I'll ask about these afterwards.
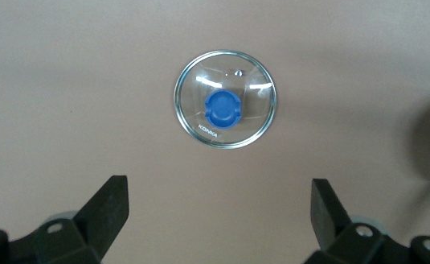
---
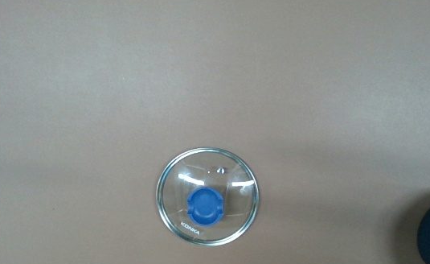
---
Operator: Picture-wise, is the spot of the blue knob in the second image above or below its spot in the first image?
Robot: below
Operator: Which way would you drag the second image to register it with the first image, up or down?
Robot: up
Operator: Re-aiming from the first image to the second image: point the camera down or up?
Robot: up
